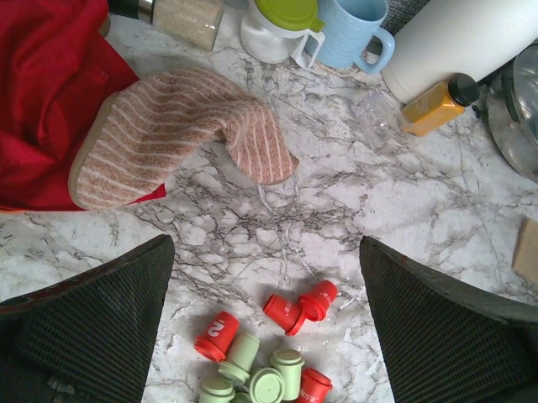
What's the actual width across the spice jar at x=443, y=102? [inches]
I'd estimate 2.1 in.
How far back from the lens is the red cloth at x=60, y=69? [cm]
The depth is 30.8 cm.
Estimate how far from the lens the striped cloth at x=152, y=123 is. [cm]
32.8 cm from the camera.
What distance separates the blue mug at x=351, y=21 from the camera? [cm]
Estimated at 41.6 cm.
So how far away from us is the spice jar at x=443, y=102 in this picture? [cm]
The camera is 44.8 cm from the spice jar at x=443, y=102.
